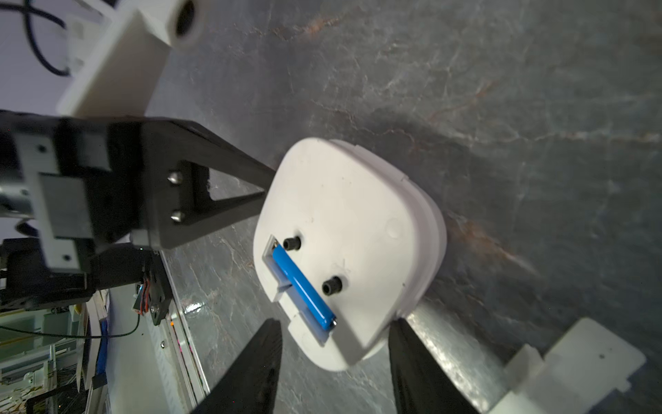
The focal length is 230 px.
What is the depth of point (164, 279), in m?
0.344
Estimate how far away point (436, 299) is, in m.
0.113
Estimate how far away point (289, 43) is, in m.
0.181
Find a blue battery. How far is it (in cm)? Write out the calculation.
Location: (320, 311)
Endpoints: (274, 248), (332, 326)
Size in pixels = √((332 − 274)² + (326 − 248)²) = 97 px
Physical size ≈ 4.9 cm
Distance from the camera = focal length × physical size ÷ size in pixels = 230 × 4.9 ÷ 97 = 11.6 cm
